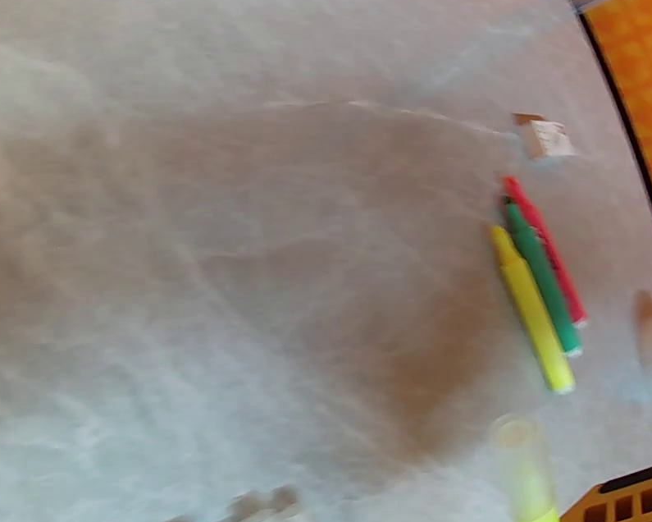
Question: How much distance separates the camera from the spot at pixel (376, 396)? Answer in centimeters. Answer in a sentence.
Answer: The spot at pixel (376, 396) sits 25.6 centimeters from the camera.

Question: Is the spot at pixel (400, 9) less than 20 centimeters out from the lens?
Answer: No

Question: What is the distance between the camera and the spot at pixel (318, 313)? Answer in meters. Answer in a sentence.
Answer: The distance between the lens and the spot at pixel (318, 313) is 0.249 meters.

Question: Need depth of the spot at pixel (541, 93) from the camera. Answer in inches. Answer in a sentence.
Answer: The spot at pixel (541, 93) lies at roughly 18.2 inches from the camera.

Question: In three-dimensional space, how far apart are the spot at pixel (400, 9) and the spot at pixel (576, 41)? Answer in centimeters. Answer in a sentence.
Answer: In the real scene, the spot at pixel (400, 9) and the spot at pixel (576, 41) are separated by 35.1 centimeters, point to point.

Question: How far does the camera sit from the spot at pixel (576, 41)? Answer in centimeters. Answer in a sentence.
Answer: The camera sees the spot at pixel (576, 41) at a depth of 58.4 centimeters.

